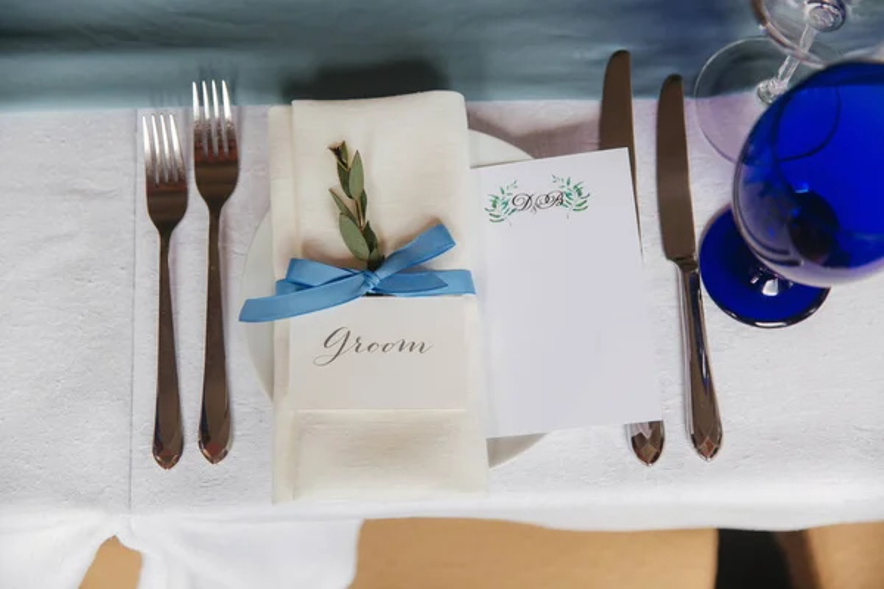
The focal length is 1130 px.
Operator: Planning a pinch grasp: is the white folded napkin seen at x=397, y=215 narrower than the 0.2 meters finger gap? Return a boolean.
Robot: true
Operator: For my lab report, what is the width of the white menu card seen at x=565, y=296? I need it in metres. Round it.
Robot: 0.09 meters
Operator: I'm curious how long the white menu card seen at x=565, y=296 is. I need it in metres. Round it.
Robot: 0.14 meters
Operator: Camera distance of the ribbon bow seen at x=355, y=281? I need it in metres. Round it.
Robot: 0.58 meters
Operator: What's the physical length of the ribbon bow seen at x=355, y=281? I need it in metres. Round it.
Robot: 0.11 meters
